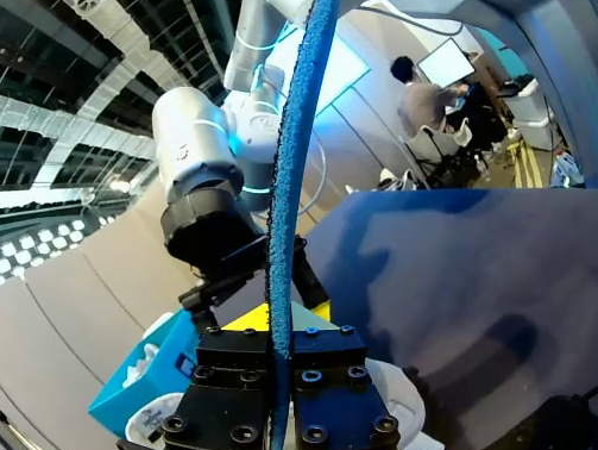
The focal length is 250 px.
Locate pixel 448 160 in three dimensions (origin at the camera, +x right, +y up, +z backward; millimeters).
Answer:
(1244, 506, -1761)

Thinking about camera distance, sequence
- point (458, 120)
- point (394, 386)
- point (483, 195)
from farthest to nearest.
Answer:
point (458, 120) → point (483, 195) → point (394, 386)

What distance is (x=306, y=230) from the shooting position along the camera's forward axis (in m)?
2.355

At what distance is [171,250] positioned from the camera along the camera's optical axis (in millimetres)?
180

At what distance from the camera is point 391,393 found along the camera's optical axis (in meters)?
0.124

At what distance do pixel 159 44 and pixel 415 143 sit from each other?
593.1 centimetres

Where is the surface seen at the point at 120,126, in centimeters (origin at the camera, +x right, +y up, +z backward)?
(-467.7, 252.4, -503.1)

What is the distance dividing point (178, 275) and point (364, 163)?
2200 millimetres

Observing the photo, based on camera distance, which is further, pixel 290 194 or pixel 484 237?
pixel 484 237

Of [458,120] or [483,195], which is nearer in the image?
[483,195]

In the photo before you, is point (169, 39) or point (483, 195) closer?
point (483, 195)

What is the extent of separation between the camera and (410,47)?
1.930m

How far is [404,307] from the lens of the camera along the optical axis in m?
0.305

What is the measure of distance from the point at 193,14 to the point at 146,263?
558.8 centimetres

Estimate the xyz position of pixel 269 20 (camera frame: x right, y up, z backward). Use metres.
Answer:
(-0.046, 0.353, -0.330)

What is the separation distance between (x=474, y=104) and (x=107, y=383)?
2.753 metres

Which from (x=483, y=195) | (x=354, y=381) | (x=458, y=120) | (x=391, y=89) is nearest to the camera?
(x=354, y=381)

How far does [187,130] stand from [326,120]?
1.993m

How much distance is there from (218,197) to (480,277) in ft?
0.966

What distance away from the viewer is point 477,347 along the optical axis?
0.175 metres

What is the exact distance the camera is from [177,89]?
29.7 cm

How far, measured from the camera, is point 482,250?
0.266 m

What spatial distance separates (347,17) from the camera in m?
1.843
